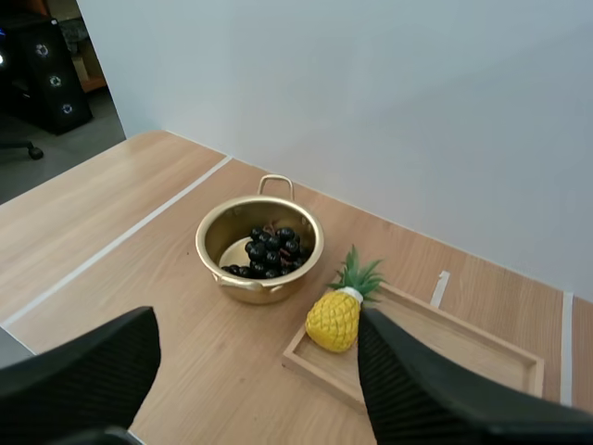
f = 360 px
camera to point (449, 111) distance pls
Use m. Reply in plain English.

The camera is 0.452 metres from point (449, 111).

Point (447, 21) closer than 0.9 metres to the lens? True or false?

True.

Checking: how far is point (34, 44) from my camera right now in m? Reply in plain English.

Looks like 1.736 metres.

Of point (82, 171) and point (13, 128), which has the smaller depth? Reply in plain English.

Point (82, 171) is closest.

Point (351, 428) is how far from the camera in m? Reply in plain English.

Depth: 0.371 metres.

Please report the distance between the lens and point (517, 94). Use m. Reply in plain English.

Close to 0.402 metres.

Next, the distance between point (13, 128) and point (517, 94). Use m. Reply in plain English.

Estimated: 2.538 metres.

